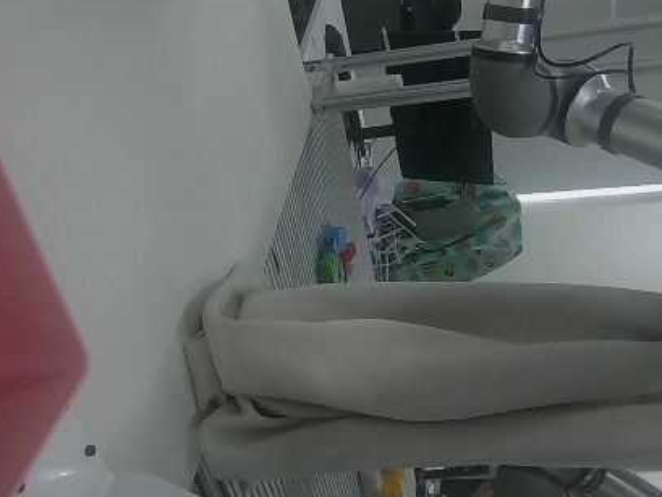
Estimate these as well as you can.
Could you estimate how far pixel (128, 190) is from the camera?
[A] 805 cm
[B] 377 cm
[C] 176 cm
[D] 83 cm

[D] 83 cm

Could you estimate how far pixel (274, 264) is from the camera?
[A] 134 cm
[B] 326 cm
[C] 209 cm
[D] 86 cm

[A] 134 cm

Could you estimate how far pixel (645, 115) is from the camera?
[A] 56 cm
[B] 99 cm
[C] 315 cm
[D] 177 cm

[B] 99 cm

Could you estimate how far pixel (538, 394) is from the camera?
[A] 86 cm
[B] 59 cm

[A] 86 cm

